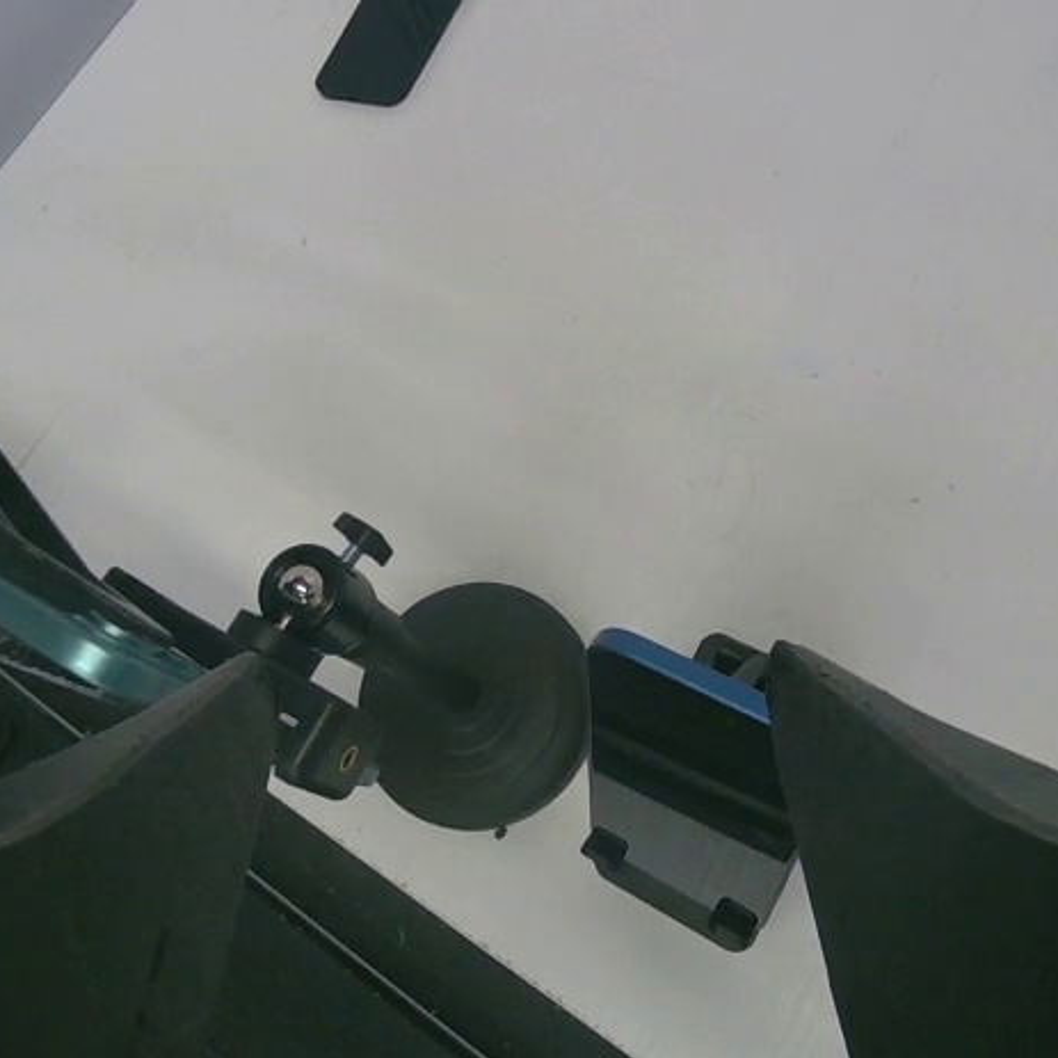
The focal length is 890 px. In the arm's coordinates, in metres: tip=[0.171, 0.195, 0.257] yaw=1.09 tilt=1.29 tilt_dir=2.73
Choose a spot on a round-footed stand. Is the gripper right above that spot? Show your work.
Round-footed stand: at (481, 711)
Spot straight below the gripper: (645, 789)
Gap right in the picture: about -0.083 m
Gap up in the picture: about 0.049 m
Picture right, in the arm's axes = (cos(yaw), sin(yaw)) = (cos(1.09), sin(1.09)) = (0.462, 0.887)
Picture up, in the arm's axes = (-sin(yaw), cos(yaw)) = (-0.887, 0.462)
Move = gap right * picture right + gap up * picture up = -0.083 * (0.462, 0.887) + 0.049 * (-0.887, 0.462) = (-0.082, -0.051) m
Goal = tip + move = (0.171, 0.195) + (-0.082, -0.051) = (0.089, 0.144) m
Distance to move = sqrt((-0.082)^2 + (-0.051)^2) = 0.097 m
Lined up (within 0.02 m)? 0.097 >= 0.02, so no
